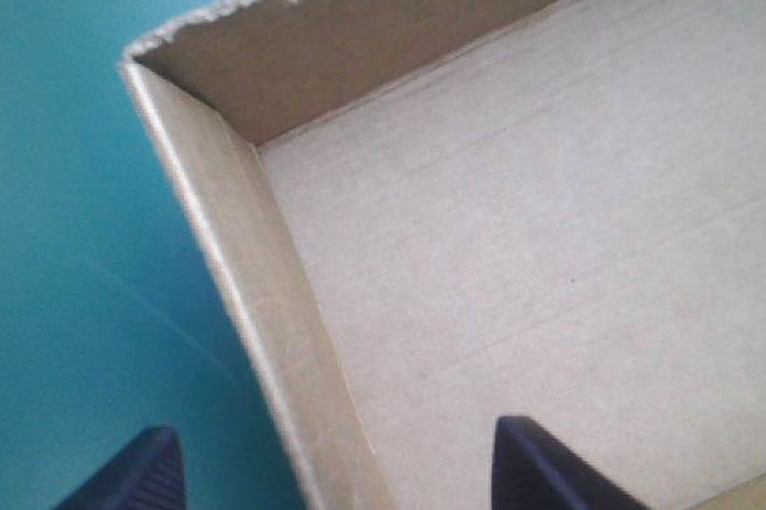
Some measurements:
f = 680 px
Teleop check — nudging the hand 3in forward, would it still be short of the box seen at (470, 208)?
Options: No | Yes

Yes

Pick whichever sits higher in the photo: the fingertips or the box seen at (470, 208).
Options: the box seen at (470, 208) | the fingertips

the box seen at (470, 208)

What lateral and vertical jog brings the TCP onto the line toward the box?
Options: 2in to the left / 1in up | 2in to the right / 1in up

2in to the right / 1in up

